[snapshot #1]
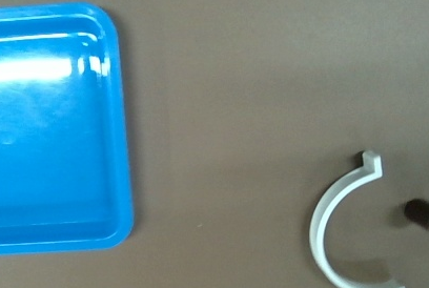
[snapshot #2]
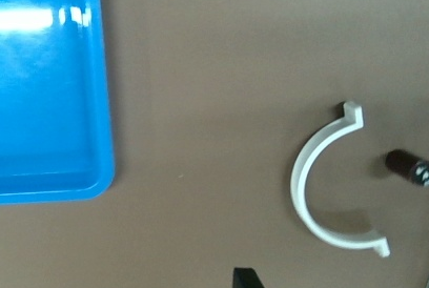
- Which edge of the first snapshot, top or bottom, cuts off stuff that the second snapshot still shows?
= bottom
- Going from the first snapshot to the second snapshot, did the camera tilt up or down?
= down
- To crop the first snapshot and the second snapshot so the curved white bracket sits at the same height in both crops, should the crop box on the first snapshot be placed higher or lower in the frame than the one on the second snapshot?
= lower
